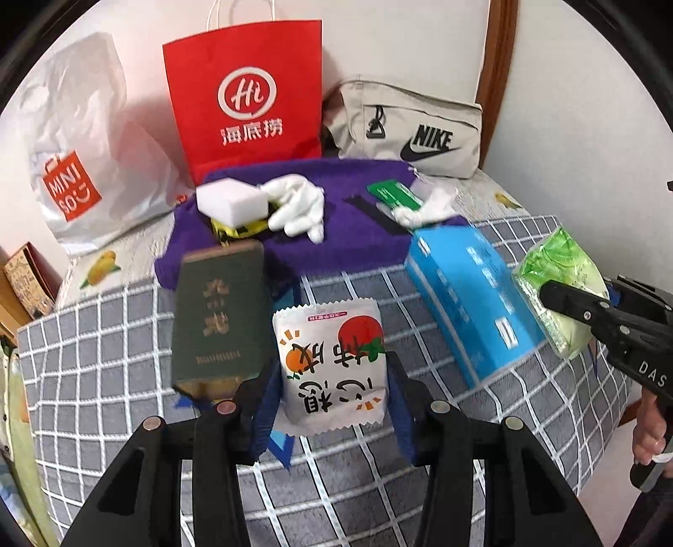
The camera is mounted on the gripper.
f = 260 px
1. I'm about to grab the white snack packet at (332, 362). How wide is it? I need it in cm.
about 4.4 cm
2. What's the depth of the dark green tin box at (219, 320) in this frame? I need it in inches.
about 6.6 in
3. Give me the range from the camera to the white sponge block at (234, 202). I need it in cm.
about 23.6 cm
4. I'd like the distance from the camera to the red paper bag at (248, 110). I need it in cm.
about 29.6 cm
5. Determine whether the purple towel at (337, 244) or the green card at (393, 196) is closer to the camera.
the purple towel
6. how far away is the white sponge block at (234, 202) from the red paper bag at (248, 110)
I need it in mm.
about 189 mm
